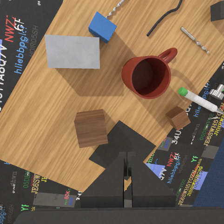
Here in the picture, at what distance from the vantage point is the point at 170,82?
33.4 centimetres

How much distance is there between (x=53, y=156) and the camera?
356 mm

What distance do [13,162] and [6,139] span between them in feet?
0.168

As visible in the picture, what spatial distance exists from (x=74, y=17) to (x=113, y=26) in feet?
0.251

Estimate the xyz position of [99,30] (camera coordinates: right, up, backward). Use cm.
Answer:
(-1.8, 12.6, -25.7)

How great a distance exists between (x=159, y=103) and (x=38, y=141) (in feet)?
0.850

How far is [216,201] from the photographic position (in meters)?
1.750

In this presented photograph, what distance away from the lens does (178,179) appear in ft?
1.351

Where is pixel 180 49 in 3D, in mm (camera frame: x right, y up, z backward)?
(138, 125, -316)

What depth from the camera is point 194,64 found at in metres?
0.328

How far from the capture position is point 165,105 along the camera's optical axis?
13.69 inches

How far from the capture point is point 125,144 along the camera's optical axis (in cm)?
36.2

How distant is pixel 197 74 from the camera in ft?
1.098

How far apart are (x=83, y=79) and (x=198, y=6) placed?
257 millimetres

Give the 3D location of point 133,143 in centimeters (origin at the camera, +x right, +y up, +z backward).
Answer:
(4.8, -7.0, -36.3)

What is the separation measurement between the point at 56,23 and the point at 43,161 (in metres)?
0.267

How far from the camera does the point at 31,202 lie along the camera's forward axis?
0.383 metres
